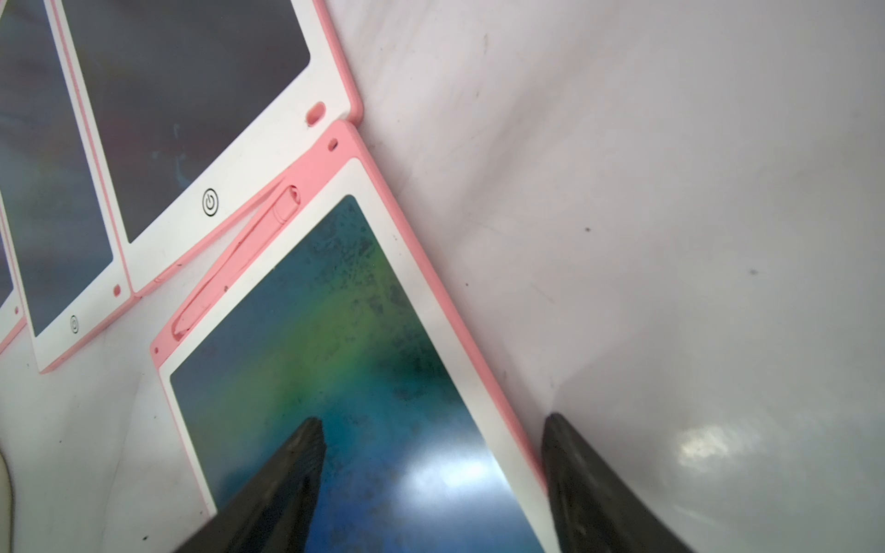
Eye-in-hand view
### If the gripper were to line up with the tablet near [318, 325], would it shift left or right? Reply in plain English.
Hmm, left.

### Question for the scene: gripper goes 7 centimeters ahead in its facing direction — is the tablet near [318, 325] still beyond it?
No.

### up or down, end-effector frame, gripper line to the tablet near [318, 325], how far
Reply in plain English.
0.9 centimeters up in the tool frame.

